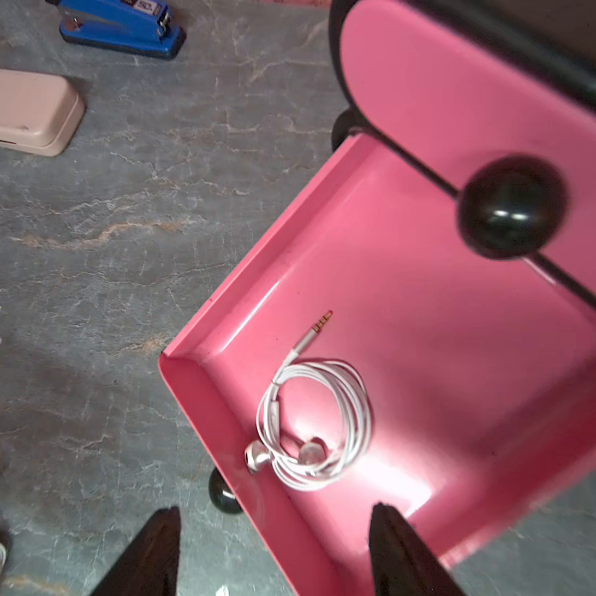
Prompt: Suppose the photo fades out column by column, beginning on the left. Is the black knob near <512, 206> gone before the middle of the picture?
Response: no

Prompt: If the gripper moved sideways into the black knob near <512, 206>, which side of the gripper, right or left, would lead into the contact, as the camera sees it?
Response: right

